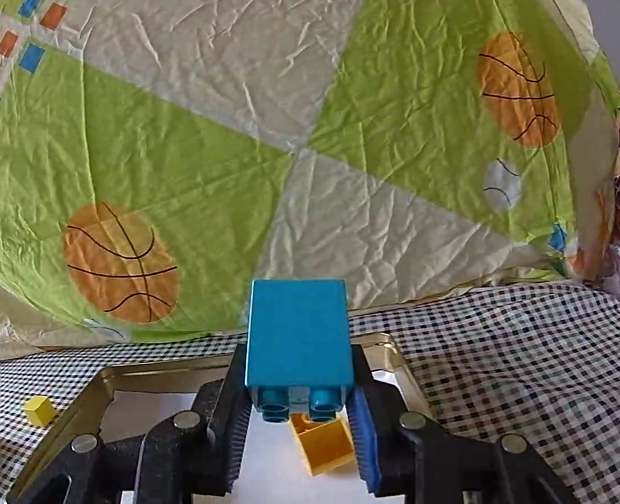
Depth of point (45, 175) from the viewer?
332 mm
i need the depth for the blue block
101 mm
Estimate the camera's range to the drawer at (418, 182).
not in the image
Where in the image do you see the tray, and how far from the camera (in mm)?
(391, 348), 277 mm
